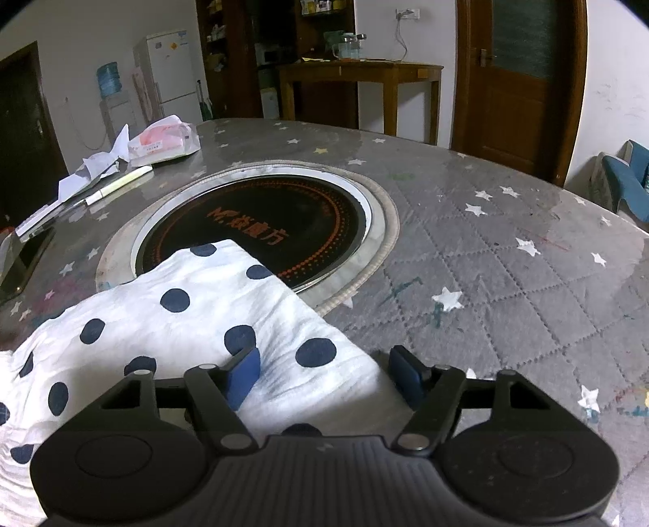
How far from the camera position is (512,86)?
4.757 feet

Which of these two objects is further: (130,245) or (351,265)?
(130,245)

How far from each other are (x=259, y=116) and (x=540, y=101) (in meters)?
3.108

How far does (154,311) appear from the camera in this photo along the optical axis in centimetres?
15.0

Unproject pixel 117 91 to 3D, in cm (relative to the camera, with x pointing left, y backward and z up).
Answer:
(230.9, -227.7, 212.7)

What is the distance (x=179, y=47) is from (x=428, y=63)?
2600 mm

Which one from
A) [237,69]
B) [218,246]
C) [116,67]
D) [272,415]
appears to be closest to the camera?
[272,415]

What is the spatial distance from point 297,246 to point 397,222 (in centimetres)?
9.7

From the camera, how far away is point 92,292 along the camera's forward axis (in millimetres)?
229

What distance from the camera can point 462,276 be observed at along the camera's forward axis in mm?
213

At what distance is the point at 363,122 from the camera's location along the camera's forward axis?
2238 millimetres

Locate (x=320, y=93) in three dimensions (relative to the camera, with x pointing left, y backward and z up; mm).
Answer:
(27, -2301, 1655)

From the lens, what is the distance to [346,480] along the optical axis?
1.77 inches

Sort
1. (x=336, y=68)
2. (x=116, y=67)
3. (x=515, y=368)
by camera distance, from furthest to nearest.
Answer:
(x=116, y=67)
(x=336, y=68)
(x=515, y=368)

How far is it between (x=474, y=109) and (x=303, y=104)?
156.1cm

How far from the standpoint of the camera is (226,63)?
283.6 cm

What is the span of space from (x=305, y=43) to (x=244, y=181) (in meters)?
2.678

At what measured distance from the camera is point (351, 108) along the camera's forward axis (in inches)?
87.14

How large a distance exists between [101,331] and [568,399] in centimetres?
27.9

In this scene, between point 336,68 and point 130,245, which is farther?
point 336,68

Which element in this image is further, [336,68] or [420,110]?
[420,110]

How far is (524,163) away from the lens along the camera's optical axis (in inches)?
67.59

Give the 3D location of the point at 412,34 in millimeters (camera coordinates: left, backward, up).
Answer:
(-620, -1506, 1715)
